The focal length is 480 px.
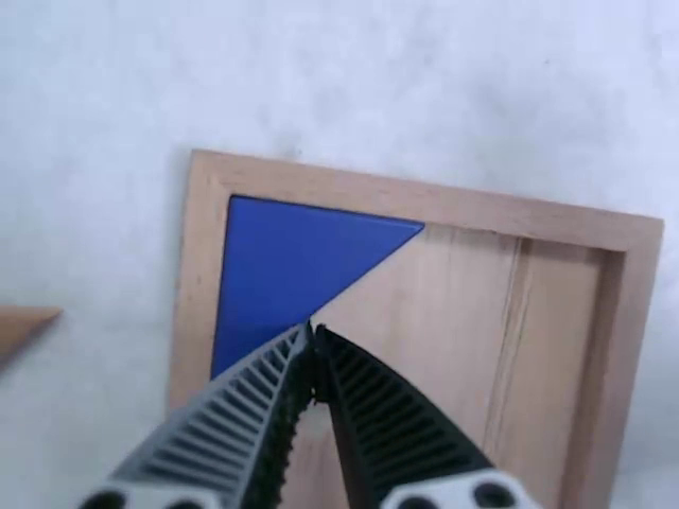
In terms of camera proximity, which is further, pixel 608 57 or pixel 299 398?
pixel 608 57

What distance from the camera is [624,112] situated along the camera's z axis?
132mm

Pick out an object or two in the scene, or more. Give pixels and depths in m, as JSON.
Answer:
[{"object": "blue triangle", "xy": [288, 266], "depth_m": 0.131}]

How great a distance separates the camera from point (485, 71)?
127 mm

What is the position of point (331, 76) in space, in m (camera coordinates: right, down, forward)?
(-0.002, -0.047, 0.125)

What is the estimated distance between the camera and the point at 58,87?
12.1cm

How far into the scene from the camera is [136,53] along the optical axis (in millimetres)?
122

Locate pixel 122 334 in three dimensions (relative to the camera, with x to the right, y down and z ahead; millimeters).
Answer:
(-58, 21, 129)

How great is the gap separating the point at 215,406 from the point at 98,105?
0.082m

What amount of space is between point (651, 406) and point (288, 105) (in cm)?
13.9

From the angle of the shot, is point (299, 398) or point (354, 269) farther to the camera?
point (354, 269)

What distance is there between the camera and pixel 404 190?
0.128m

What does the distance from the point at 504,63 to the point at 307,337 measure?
3.50 inches

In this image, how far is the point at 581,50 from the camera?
13.0 cm

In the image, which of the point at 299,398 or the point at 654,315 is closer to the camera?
the point at 299,398

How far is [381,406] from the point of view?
0.317 feet

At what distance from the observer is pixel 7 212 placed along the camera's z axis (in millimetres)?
119

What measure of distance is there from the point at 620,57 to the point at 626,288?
6.4 cm
